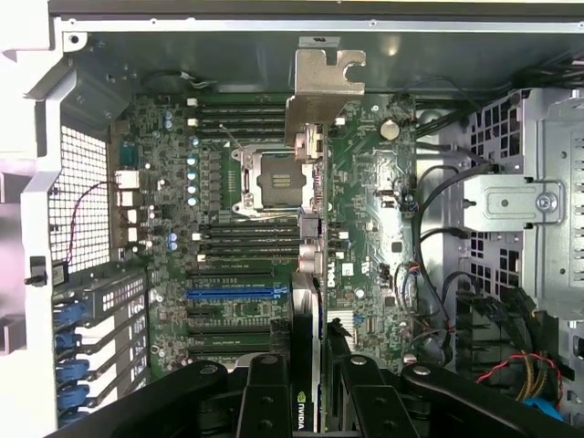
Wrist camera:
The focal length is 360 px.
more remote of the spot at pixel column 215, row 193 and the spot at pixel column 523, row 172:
the spot at pixel column 215, row 193
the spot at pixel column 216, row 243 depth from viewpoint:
37 cm
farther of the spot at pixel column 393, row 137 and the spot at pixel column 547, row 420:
the spot at pixel column 393, row 137
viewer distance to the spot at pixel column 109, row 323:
29 cm
